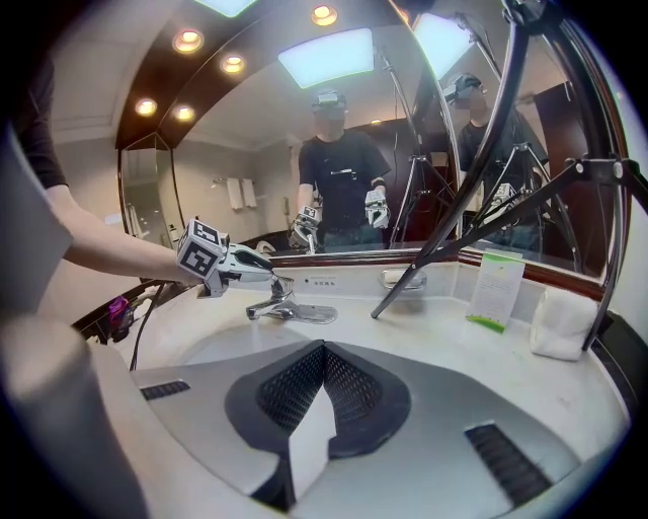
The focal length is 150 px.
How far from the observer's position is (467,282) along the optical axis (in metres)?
0.28

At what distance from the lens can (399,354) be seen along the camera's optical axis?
233 millimetres

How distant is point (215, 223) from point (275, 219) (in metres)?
0.82

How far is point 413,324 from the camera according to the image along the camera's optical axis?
0.950 ft

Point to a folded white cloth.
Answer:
(560,322)

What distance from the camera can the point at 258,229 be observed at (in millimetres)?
1929

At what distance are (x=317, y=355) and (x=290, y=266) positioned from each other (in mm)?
385

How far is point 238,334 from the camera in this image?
1.155 feet

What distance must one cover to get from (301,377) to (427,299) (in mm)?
391

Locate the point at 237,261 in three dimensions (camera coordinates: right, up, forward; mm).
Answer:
(-185, 3, 295)

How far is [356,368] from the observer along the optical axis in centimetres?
7.7

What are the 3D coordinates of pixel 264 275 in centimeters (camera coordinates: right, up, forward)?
(-13.3, -2.8, 32.1)

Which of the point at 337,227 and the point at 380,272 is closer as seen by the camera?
the point at 380,272

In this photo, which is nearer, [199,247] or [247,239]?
[199,247]

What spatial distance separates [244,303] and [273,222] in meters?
1.74

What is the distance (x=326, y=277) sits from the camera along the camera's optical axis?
43.9cm

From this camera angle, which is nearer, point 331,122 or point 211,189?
point 331,122

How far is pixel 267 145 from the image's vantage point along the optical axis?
167.2 cm
